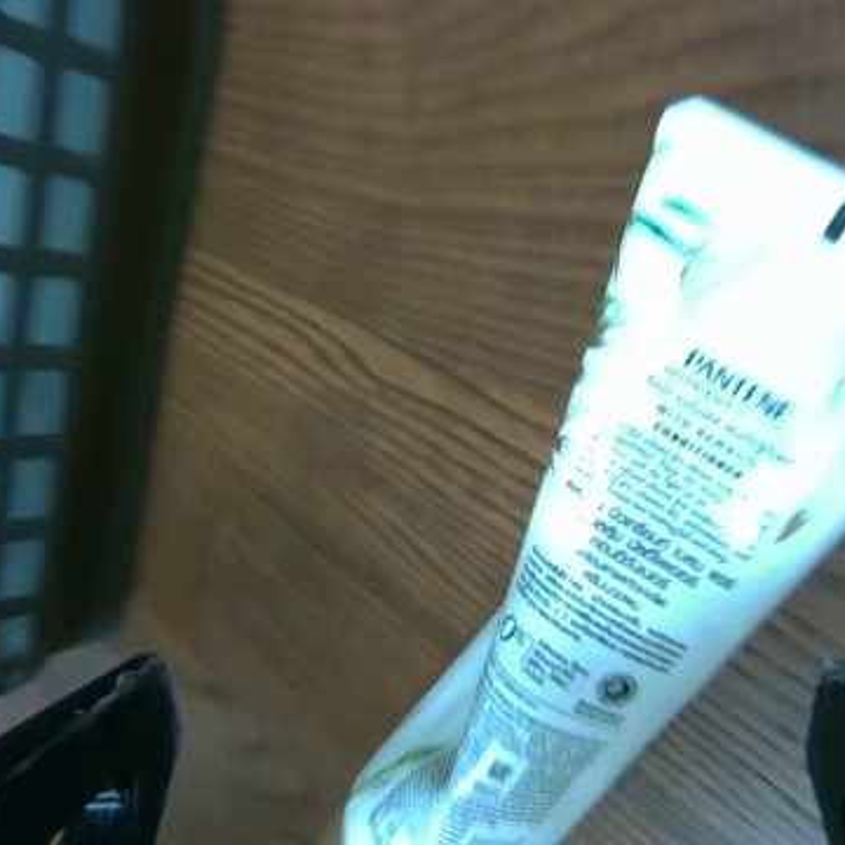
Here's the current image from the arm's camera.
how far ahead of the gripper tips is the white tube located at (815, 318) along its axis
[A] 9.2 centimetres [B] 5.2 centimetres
B
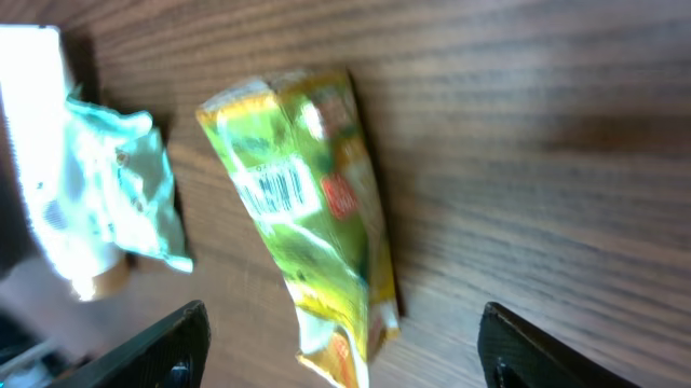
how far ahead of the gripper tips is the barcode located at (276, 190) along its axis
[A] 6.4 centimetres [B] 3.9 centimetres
B
